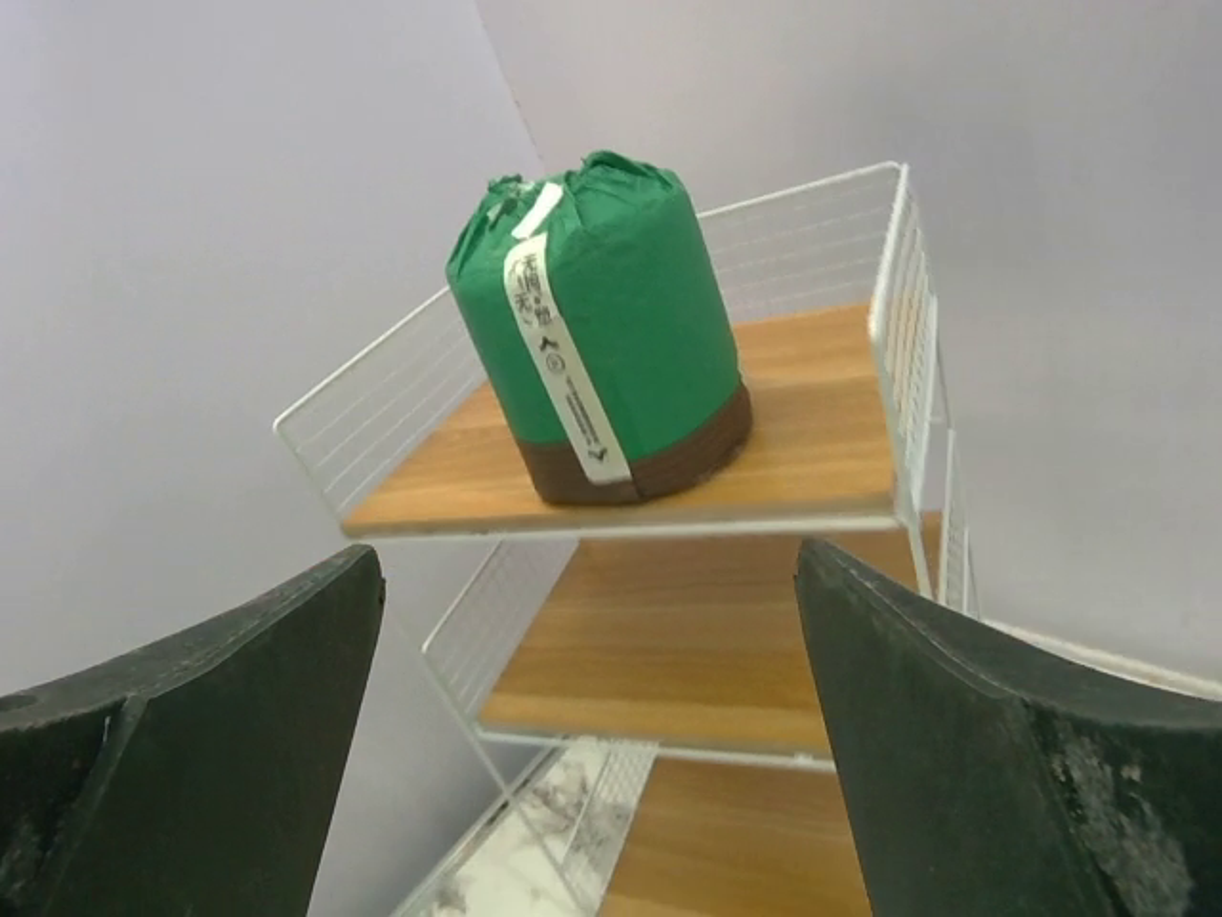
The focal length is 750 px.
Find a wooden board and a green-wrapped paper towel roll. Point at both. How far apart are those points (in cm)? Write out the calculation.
Wooden board: pixel (816, 457), depth: about 31.0 cm
Green-wrapped paper towel roll: pixel (579, 272), depth: about 27.5 cm
Gap in the image plane: about 11.8 cm
Depth gap = 31.0 - 27.5 = 3.5 cm
Total distance = sqrt(gap in the image plane^2 + depth gap^2) = sqrt(11.8^2 + 3.5^2) = 12.3 cm
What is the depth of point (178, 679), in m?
0.082
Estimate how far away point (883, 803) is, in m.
0.103
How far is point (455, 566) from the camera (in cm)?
72.0
